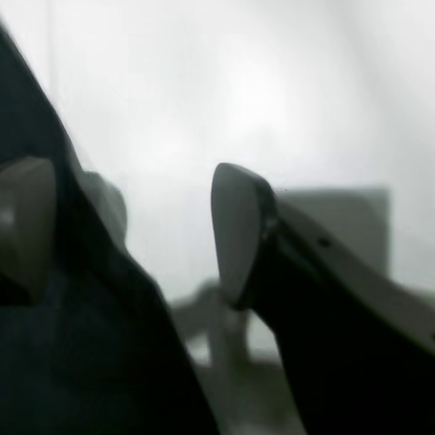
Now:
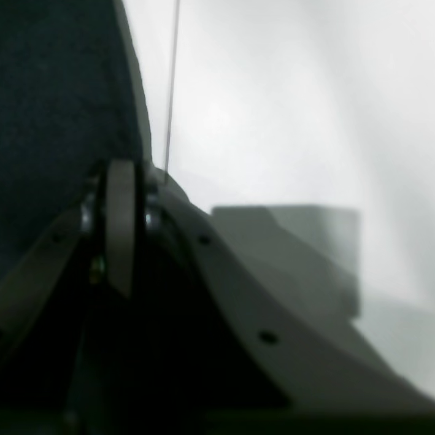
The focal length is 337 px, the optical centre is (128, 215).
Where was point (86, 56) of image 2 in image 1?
[23, 94]
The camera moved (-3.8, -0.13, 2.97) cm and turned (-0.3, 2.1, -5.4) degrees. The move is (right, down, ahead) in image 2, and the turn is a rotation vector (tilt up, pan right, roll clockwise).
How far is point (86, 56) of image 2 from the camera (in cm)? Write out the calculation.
In image 1: (23, 94)
Lens distortion: small
Corrected for the turn = (23, 94) rotated by (0.3, -2.1, 5.4) degrees = (21, 81)
Shift in x = 21 - 86 = -65 px
Pixels from centre = 21 - 128 = -107 px
Depth = (focal length * move right - pixels from centre * move ahead) / shift = (337 * (-3.8) - (-107) * 2.97) / (-65) = (-1280.6 - (-317.79)) / (-65) = -962.81 / (-65) = 14.8 cm
